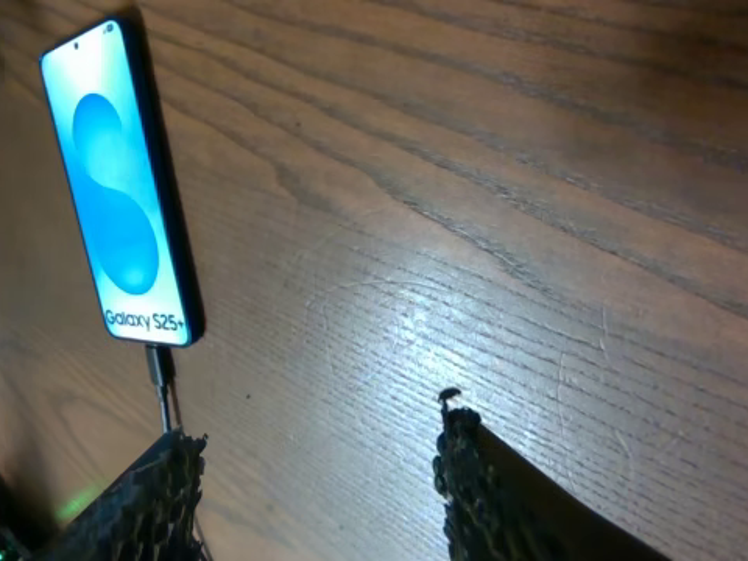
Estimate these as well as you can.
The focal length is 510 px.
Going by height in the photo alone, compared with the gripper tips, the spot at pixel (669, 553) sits lower.
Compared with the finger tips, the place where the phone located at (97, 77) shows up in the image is higher.
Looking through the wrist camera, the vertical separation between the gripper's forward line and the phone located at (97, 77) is 59 mm up.
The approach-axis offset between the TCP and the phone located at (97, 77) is 181 mm.
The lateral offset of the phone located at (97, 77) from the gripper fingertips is 96 mm to the left.
